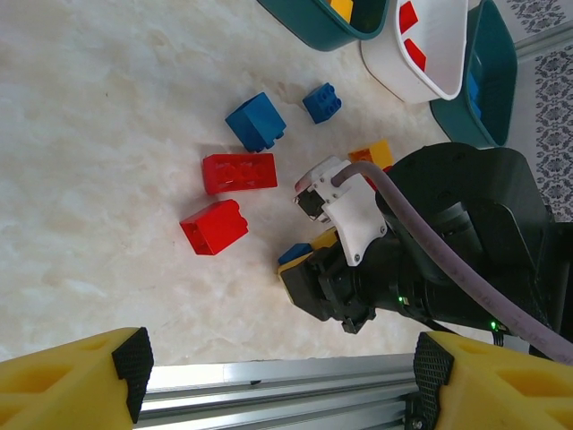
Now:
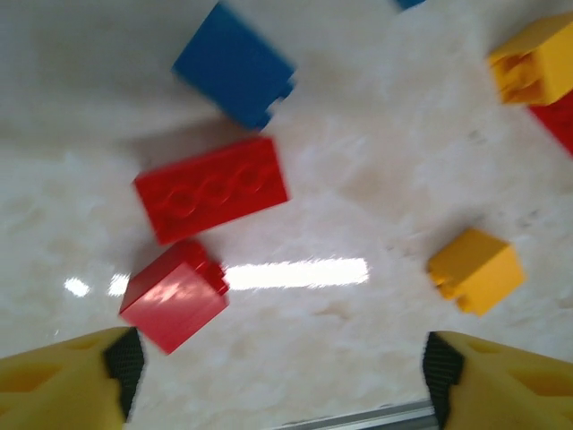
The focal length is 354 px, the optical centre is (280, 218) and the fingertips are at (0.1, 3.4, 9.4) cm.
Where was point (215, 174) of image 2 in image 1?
[245, 164]
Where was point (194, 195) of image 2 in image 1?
[234, 172]
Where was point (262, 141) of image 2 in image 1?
[269, 153]
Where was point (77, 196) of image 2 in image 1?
[166, 163]
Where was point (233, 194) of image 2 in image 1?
[251, 177]
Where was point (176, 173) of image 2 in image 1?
[230, 158]
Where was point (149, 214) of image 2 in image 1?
[205, 181]
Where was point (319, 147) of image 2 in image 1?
[284, 171]
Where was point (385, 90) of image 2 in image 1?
[310, 155]
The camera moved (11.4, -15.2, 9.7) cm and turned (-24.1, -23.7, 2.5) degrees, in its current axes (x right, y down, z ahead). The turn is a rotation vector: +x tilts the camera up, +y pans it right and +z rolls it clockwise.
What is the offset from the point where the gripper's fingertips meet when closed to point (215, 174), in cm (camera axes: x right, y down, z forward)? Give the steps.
Match in image 1: (245, 164)
Lens distortion: small
Corrected for the turn = (245, 164) rotated by (24.1, 23.7, -2.5) degrees = (398, -21)
Shift in y = -21 - 174 = -195 px
Pixels from centre = -21 - 218 = -239 px
Depth = (focal length · move down - pixels from centre · move ahead) / shift = (354 · (-15.2) - (-239) · 9.7) / (-195) = (-5380.8 - (-2318.3)) / (-195) = -3062.5 / (-195) = 15.7 cm
Right of the camera = (x - centre x) · depth / focal length = (215 - 280) · 15.7 / 354 = -2.9 cm
Down from the camera = (y - centre y) · depth / focal length = (174 - 218) · 15.7 / 354 = -2.0 cm
Offset = (right, down, depth) - fingertips = (-2.9, -2.0, 15.7) - (0.1, 3.4, 9.4) = (-3.0, -5.4, 6.3) cm
Between the fingers? no
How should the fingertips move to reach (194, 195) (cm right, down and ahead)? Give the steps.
Match in image 1: (234, 172)
Lens distortion: small
Corrected for the turn = (234, 172) rotated by (24.1, 23.7, -2.5) degrees = (384, -7)
Shift in y = -7 - 195 = -202 px
Pixels from centre = -7 - 218 = -225 px
Depth = (focal length · move down - pixels from centre · move ahead) / shift = (354 · (-15.2) - (-225) · 9.7) / (-202) = (-5380.8 - (-2182.5)) / (-202) = -3198.3 / (-202) = 15.8 cm
Right of the camera = (x - centre x) · depth / focal length = (194 - 280) · 15.8 / 354 = -3.8 cm
Down from the camera = (y - centre y) · depth / focal length = (195 - 218) · 15.8 / 354 = -1.0 cm
Offset = (right, down, depth) - fingertips = (-3.8, -1.0, 15.8) - (0.1, 3.4, 9.4) = (-3.9, -4.4, 6.4) cm
Between the fingers? no
